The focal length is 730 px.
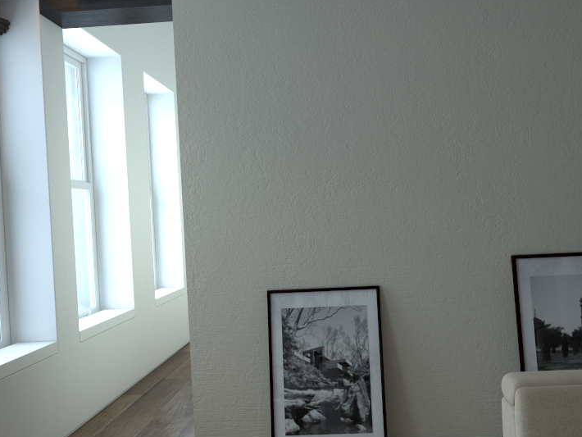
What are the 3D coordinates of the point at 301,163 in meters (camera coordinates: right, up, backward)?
(0.06, 0.34, -4.54)

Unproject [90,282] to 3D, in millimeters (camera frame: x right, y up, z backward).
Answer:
(-1803, -576, -6569)

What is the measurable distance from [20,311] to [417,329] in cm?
268

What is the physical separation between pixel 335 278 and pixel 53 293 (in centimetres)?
195

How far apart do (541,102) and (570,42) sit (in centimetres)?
40

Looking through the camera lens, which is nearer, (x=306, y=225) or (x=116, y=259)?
(x=306, y=225)

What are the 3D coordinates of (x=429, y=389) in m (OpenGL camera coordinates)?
(0.86, -1.06, -4.48)

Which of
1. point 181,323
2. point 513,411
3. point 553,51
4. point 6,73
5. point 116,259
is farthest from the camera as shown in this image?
point 181,323

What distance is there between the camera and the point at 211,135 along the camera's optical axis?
458 centimetres

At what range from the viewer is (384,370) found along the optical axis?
4.50 m

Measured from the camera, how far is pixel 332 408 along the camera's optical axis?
4383 millimetres

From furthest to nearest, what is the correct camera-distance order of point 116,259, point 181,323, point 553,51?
1. point 181,323
2. point 116,259
3. point 553,51

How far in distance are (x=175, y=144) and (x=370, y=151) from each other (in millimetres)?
4639

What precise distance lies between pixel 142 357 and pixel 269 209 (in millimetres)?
2976

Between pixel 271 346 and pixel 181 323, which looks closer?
pixel 271 346

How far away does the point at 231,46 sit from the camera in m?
4.57

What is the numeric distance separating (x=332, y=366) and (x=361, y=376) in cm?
19

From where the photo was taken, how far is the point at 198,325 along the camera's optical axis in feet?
15.1

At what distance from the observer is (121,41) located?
6767 mm

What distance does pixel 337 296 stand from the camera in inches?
177

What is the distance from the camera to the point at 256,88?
4.56 m

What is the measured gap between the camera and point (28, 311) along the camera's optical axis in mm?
4979

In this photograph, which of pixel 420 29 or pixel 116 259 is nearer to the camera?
pixel 420 29
